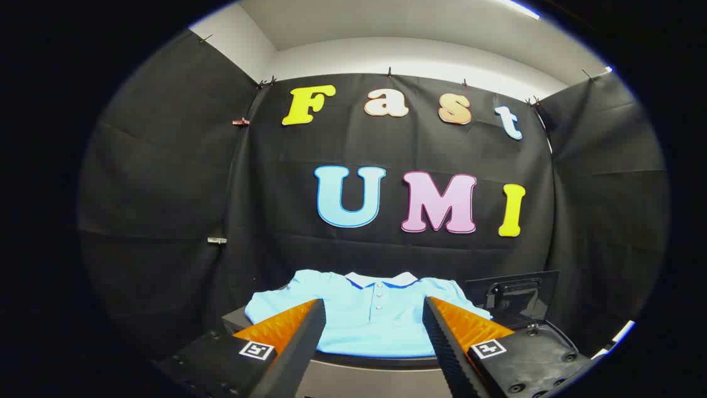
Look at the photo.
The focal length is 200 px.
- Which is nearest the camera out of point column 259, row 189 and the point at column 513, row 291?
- Looks like the point at column 513, row 291.
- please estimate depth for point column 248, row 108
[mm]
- 901 mm.
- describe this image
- A fisheye view past two gripper fingers shows a light blue collared shirt laid out in front of black curtains with colorful letters spelling "Fast UMI".
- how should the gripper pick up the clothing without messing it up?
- Pinch the fabric gently and lift slowly.
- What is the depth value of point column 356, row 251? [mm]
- Looks like 841 mm.
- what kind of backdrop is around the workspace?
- The workspace is surrounded by black fabric curtains held up with clips.
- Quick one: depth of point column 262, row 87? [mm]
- About 948 mm from the camera.
